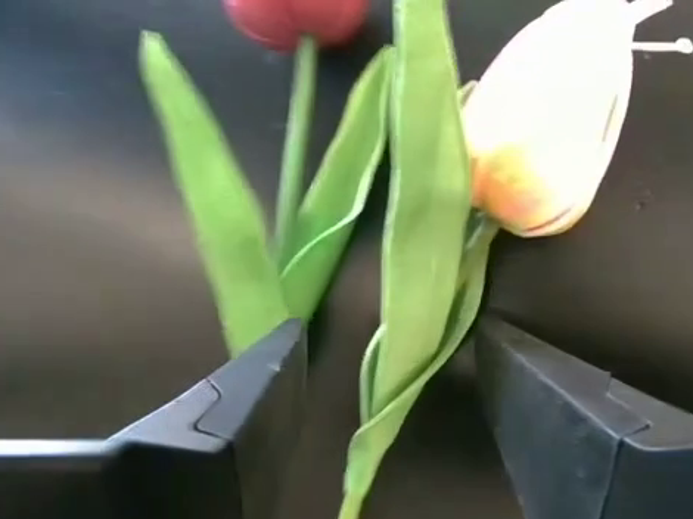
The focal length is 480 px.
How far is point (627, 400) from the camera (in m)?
0.068
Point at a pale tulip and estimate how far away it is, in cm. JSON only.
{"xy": [544, 111], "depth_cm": 9.5}
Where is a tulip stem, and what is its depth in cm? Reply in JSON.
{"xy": [305, 58], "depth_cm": 13.1}
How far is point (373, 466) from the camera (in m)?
0.119
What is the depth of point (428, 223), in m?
0.098
